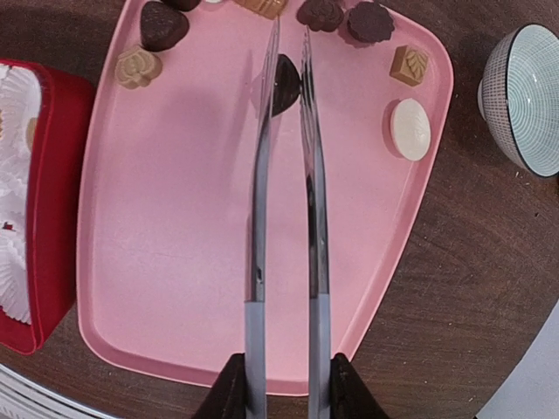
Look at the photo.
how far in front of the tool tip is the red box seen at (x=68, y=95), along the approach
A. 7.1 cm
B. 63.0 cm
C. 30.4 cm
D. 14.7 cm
A
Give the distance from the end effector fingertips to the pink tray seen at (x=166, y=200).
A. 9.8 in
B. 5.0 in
B
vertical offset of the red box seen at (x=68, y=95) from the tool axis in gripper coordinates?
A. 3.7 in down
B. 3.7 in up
B
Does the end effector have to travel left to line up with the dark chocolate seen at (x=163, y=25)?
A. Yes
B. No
A
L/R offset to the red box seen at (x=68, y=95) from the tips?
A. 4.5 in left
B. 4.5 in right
A
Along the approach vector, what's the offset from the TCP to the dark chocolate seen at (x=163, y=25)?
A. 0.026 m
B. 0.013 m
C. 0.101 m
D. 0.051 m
C
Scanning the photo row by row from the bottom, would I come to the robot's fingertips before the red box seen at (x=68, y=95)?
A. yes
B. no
A
